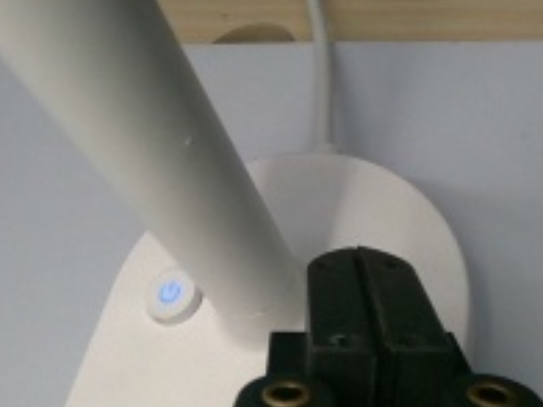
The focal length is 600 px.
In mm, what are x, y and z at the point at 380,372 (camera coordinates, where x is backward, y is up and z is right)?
(-74, -21, 14)

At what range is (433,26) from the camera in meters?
0.255

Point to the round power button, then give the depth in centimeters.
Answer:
[173,294], 16.3 centimeters

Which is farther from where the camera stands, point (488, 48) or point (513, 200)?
point (488, 48)

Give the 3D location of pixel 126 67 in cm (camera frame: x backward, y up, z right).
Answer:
(-8.2, 1.8, -1.9)

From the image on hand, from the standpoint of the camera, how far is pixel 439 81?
0.729ft

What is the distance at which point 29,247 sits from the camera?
0.791ft

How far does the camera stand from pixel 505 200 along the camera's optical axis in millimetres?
187

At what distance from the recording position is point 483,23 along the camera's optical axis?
246 mm

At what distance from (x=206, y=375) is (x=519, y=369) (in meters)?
0.083

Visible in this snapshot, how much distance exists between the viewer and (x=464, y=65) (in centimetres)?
22.3

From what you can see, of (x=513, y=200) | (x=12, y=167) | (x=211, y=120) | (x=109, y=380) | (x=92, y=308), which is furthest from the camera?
(x=12, y=167)

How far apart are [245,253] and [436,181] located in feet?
0.328

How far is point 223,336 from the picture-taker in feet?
0.501

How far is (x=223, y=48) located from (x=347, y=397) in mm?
224

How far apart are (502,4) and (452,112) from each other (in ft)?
0.221

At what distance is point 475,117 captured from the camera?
20.8 centimetres

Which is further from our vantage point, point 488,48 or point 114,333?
point 488,48
